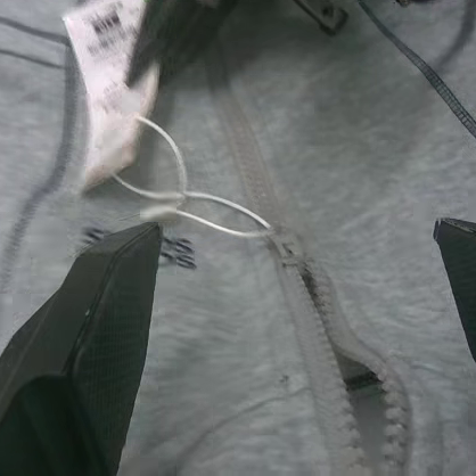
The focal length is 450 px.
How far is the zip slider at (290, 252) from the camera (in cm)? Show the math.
Actual size ≈ 1.4 cm
Edge pixels: (280, 230), (296, 265)
Size in the image = √((296 − 280)² + (265 − 230)²) = 38 px
Distance = focal length × actual size ÷ size in the image = 450 × 1.4 ÷ 38 = 16.6 cm
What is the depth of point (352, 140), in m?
0.180
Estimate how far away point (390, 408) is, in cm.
12.3
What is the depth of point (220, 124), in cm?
19.2
